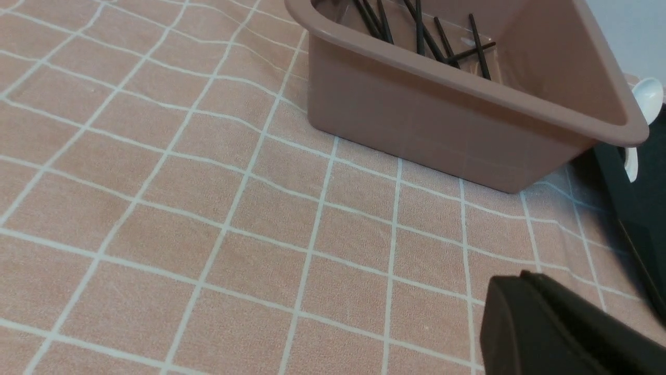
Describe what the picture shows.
A brownish plastic bin holding thin black sticks sits on a checked cloth with pale lines, with a white spoon on something dark at the right and a dark gripper at the lower right edge.
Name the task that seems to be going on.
Possibly sorting or tidying utensils
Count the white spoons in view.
There is one white spoon.
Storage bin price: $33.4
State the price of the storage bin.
$33.4
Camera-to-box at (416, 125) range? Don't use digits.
twelve inches
